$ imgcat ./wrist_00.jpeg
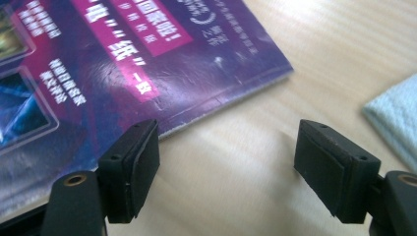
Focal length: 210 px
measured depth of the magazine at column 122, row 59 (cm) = 11.9
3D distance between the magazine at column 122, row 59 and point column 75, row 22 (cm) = 3.9
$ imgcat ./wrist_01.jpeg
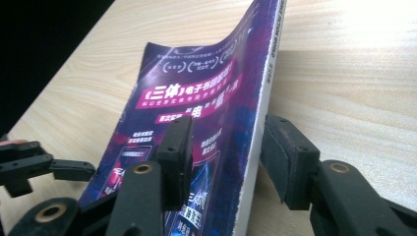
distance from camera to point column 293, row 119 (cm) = 14.6
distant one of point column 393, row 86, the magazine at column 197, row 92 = magazine at column 197, row 92
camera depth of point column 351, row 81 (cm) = 13.9
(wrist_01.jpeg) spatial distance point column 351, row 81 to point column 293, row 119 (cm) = 4.4
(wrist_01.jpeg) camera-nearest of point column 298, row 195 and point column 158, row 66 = point column 298, row 195
